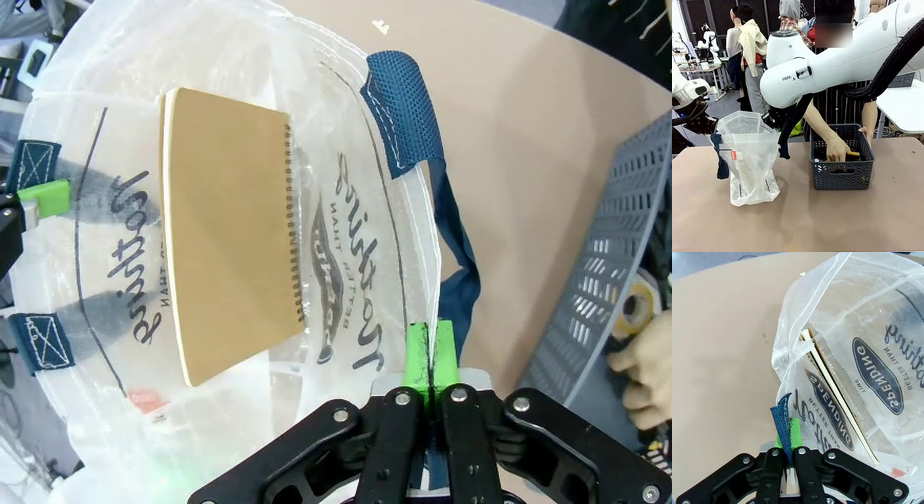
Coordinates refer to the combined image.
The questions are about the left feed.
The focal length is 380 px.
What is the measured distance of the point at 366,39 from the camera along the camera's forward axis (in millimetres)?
357

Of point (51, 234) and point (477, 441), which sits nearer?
point (477, 441)

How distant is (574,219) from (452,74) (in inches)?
8.05

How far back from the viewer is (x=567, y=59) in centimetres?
33.8

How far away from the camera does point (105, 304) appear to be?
0.261 m

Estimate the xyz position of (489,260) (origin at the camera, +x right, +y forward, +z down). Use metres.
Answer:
(0.155, 0.366, 0.002)

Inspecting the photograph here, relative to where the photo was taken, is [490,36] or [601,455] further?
[490,36]

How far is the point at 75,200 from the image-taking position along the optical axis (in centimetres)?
22.5

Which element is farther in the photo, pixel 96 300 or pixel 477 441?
pixel 96 300

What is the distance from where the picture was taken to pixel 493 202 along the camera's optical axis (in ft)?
1.188

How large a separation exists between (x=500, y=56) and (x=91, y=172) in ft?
1.335

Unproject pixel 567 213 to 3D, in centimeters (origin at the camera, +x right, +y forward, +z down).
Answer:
(25.0, 35.8, -5.0)

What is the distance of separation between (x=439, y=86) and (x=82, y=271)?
1.218 ft

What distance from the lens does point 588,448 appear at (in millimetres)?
68

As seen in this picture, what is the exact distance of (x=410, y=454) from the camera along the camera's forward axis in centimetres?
7.9

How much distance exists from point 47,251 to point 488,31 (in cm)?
46.7

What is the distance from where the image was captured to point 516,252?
1.197 feet
